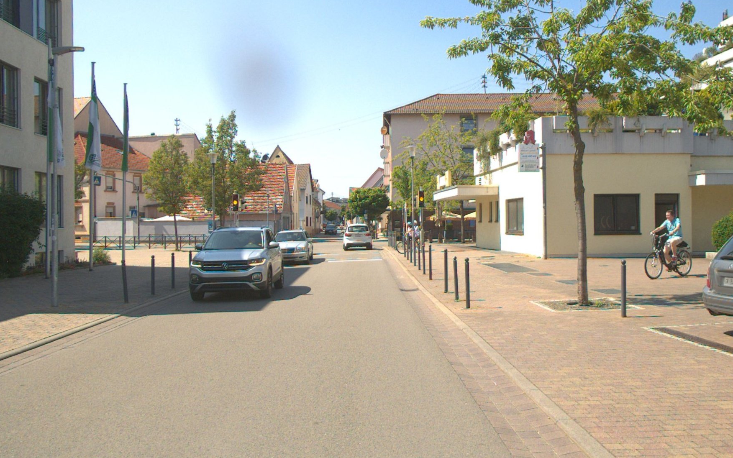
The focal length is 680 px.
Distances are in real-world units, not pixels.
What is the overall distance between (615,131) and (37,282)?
21.0m

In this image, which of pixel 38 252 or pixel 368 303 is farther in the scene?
pixel 38 252

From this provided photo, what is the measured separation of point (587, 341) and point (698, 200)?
21849 mm

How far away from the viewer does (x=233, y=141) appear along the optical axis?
39.1 m

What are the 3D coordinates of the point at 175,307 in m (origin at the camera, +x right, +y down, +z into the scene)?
(-3.98, 1.55, 14.19)

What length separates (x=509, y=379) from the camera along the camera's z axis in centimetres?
707

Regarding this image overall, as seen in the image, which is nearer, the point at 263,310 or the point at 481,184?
the point at 263,310

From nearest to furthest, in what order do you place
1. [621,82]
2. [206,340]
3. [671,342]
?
[671,342]
[206,340]
[621,82]

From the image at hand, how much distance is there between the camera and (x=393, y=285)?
62.1 feet

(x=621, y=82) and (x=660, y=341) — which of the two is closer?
(x=660, y=341)

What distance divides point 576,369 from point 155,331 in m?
6.50

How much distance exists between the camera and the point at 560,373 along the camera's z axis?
6.84 metres

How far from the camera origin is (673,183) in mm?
26629

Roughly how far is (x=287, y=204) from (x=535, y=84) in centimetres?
5805

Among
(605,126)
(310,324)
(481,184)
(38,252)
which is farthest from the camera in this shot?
(481,184)

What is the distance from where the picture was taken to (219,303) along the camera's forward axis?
47.3 ft

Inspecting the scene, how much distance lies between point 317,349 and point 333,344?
1.27 feet

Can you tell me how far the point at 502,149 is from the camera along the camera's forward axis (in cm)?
3125

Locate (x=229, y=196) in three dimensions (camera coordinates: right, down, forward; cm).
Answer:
(-788, -178, 3891)

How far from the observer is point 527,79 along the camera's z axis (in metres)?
13.0

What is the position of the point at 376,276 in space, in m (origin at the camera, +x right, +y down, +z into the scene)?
(0.34, 1.47, 21.91)

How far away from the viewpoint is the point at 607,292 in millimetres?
14831

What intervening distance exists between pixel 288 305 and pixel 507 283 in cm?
664
